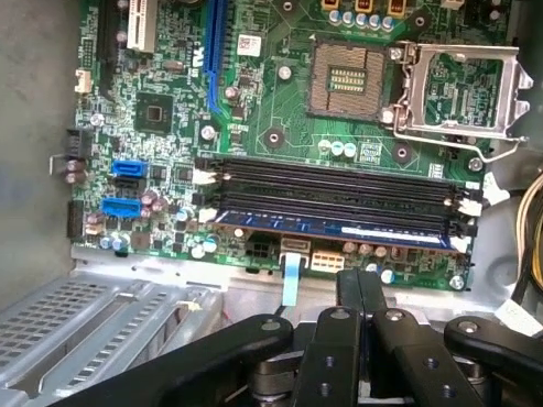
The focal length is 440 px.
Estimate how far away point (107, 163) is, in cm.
25.8
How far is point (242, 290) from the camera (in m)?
0.282
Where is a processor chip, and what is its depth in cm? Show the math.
Pixel: (348, 72)
Edge pixels: (342, 118), (351, 44)
Size in the image = sqrt((351 - 342)**2 + (118 - 44)**2) = 75 px
Actual size ~ 4.2 cm
Distance = focal length * actual size / size in the image = 440 * 4.2 / 75 = 24.6 cm
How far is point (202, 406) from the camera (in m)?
0.093
